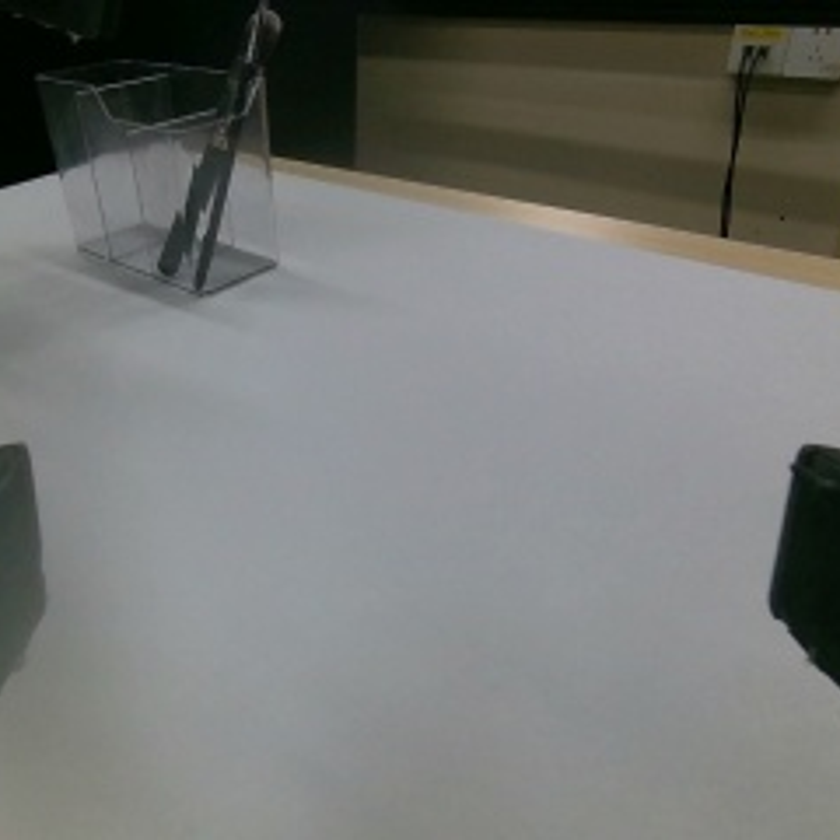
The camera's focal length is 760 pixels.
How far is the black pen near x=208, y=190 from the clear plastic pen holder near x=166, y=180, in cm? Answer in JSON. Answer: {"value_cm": 2.1}
